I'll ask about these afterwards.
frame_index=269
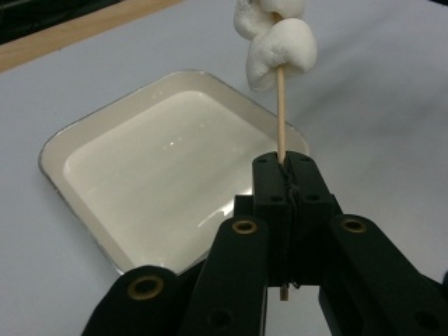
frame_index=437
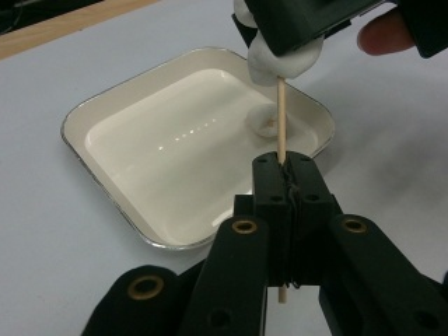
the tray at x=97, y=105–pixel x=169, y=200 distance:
4.0in.
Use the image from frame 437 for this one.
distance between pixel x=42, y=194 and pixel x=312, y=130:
7.5in.
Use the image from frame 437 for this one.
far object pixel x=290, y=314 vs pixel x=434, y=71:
Pixel x=434, y=71.
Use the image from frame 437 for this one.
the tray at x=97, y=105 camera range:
9.5in.
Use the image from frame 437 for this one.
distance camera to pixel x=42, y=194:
8.3in.
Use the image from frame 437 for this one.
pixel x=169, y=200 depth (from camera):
7.8in.
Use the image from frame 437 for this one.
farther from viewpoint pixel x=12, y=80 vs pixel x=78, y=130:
Pixel x=12, y=80.
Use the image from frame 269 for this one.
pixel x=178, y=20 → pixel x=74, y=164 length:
9.0in.
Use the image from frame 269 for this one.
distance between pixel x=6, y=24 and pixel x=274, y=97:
75.0in.
